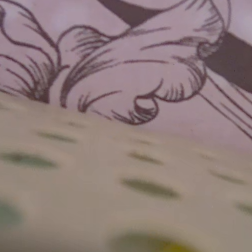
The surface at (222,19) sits 88 mm from the camera.
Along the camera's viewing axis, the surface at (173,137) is 92 mm out.
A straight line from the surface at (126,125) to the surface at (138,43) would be 21 mm long.
